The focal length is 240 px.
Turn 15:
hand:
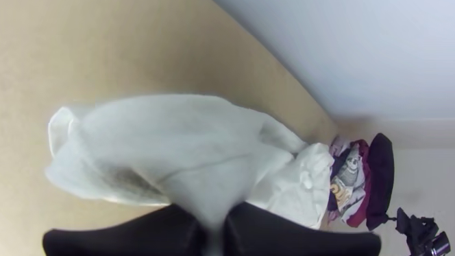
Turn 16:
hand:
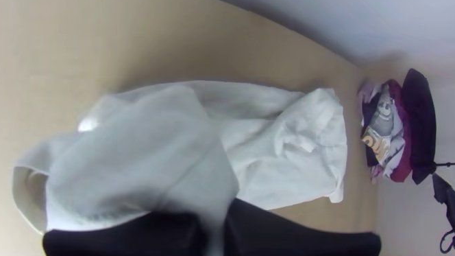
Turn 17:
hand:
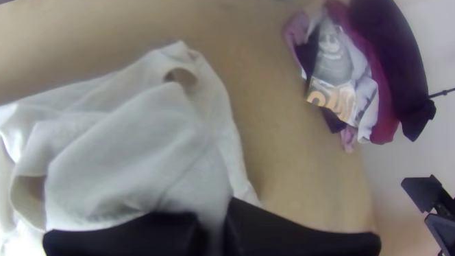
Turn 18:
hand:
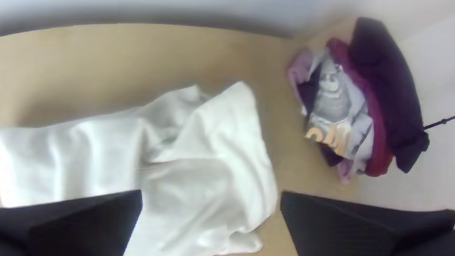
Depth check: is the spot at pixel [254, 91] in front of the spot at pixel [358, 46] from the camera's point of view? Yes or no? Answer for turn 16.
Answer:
yes
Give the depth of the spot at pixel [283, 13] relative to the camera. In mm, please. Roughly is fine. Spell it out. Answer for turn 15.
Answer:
four hundred forty-nine millimetres
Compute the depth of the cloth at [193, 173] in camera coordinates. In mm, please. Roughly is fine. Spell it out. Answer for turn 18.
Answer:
two hundred thirty-eight millimetres
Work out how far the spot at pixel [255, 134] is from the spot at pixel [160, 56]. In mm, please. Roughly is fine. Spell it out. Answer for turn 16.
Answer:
one hundred fifty-six millimetres
